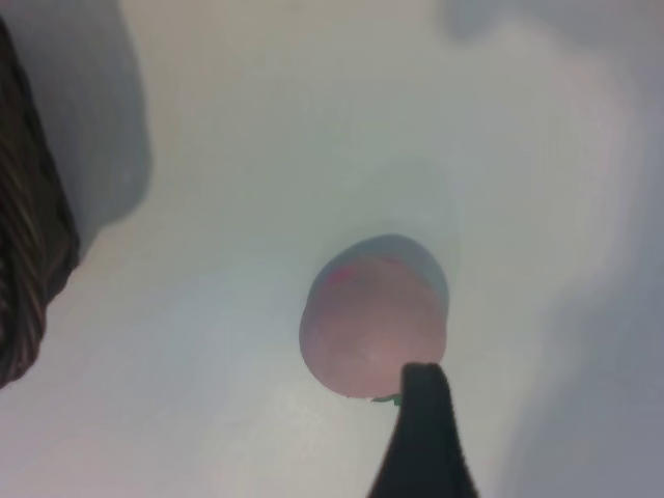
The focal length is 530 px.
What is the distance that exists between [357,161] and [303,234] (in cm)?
4.5

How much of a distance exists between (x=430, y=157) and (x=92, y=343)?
0.641 feet

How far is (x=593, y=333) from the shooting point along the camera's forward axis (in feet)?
0.858

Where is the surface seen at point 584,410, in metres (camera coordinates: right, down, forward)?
(0.123, 0.085, 0.264)

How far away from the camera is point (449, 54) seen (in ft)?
0.843

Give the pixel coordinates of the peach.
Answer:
(376, 317)

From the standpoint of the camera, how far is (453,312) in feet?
0.869

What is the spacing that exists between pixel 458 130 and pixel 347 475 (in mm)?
183

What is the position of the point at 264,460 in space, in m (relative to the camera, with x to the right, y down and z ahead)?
(-0.036, 0.114, 0.274)

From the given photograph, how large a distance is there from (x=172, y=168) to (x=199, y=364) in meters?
0.100

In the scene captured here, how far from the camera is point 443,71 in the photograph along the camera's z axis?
0.257 m

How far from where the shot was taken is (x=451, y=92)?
0.258m

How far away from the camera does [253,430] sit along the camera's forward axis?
273mm

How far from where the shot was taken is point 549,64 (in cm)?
25.4

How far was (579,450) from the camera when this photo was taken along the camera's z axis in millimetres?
266
